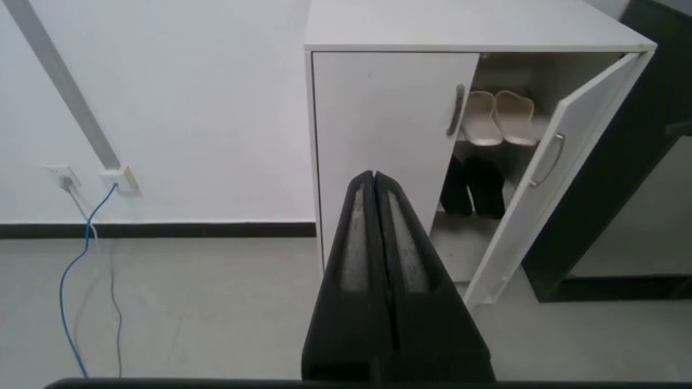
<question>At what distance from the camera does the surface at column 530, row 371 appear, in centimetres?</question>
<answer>105.7 cm</answer>
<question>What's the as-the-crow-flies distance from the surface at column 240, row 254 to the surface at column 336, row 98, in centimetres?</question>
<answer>85.0 cm</answer>
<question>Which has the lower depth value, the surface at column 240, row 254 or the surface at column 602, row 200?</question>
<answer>The surface at column 602, row 200</answer>
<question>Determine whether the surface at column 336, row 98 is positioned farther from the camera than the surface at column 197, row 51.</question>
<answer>No</answer>
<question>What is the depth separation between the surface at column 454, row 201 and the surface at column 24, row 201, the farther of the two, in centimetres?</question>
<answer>24.3 cm</answer>
